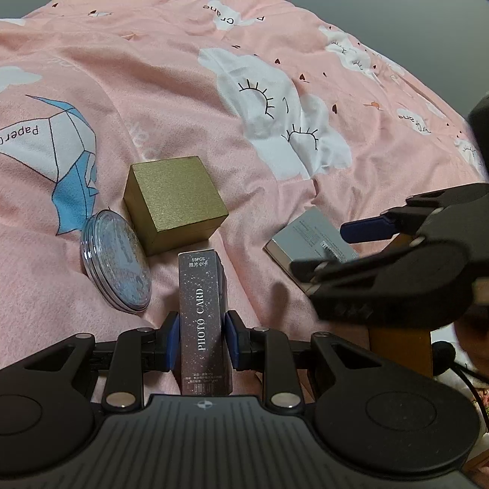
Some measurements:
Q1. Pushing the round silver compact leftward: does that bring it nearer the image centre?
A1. no

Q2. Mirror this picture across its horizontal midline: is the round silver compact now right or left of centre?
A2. left

